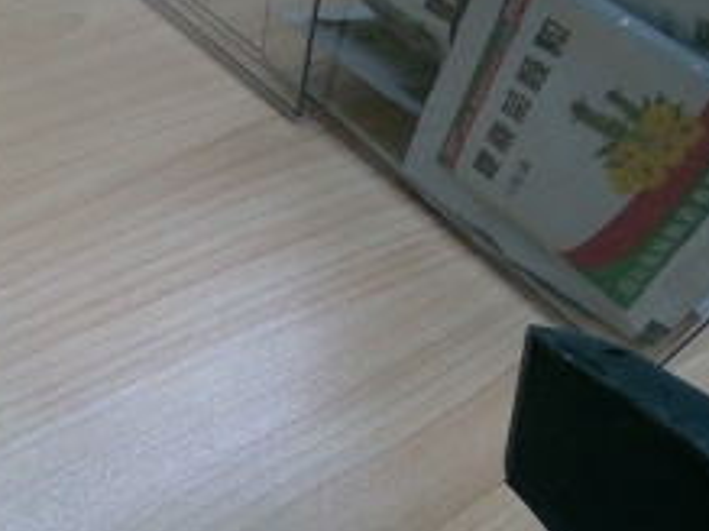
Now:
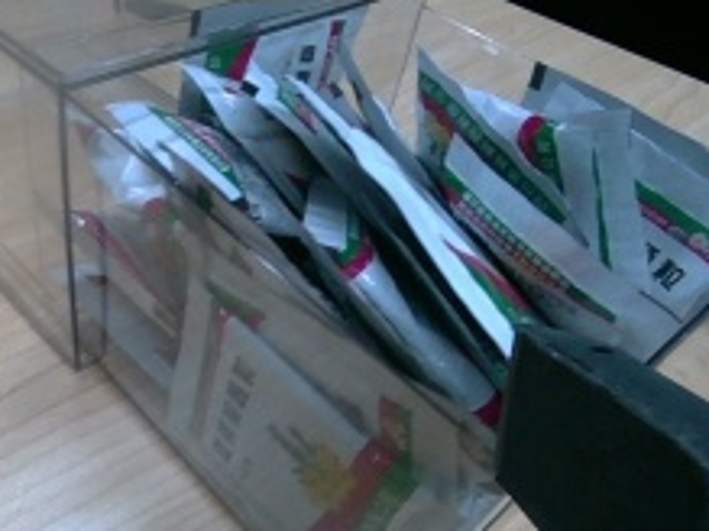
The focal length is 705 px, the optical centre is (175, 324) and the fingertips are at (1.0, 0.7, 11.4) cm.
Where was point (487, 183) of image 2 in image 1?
out of view
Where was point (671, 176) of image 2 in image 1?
out of view
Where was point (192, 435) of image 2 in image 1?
[442, 164]
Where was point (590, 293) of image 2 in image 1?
out of view
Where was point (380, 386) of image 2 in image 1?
out of view
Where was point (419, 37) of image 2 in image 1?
out of view
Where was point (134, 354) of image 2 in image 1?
[374, 82]
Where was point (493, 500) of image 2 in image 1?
out of view
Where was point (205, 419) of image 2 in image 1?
[471, 129]
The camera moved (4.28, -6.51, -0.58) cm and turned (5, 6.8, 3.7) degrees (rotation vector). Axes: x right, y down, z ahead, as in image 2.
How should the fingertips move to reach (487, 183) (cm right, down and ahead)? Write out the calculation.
In image 1: out of view, so can't triangulate
Depth ≈ 17.7 cm
Right of the camera = (x − centre x) × depth / focal length = (487 − 175) × 17.7 / 705 = 7.8 cm
Down from the camera = (y − centre y) × depth / focal length = (183 − 324) × 17.7 / 705 = -3.5 cm
From the fingertips = (right, down, depth) − fingertips = (7.8, -3.5, 17.7) − (1.0, 0.7, 11.4) = (6.8, -4.2, 6.3) cm
If I closed now, would that point be between the fingertips? no
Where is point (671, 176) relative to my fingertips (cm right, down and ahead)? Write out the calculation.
In image 1: out of view, so can't triangulate
Depth ≈ 18.5 cm
Right of the camera ≈ 13.2 cm
Down from the camera ≈ -3.9 cm
From the fingertips = (right, down, depth) − fingertips = (13.2, -3.9, 18.5) − (1.0, 0.7, 11.4) = (12.2, -4.6, 7.1) cm
If I closed now, would that point be between the fingertips? no
